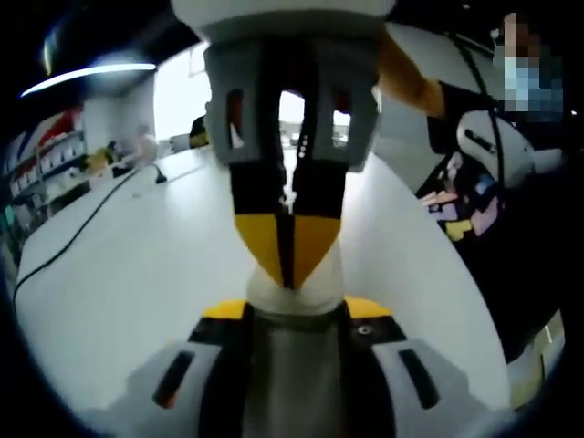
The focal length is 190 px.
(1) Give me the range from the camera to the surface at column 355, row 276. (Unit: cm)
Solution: Estimated at 14.3 centimeters.
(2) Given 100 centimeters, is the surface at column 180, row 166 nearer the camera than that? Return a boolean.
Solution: true
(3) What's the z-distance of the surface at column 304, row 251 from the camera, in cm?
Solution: It's 9.1 centimeters away.
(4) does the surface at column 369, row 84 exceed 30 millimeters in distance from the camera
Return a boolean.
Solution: true
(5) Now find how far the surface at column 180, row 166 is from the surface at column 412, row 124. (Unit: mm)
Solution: Somewhere around 2300 millimeters.
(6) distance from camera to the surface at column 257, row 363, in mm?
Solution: Maybe 79 millimeters.
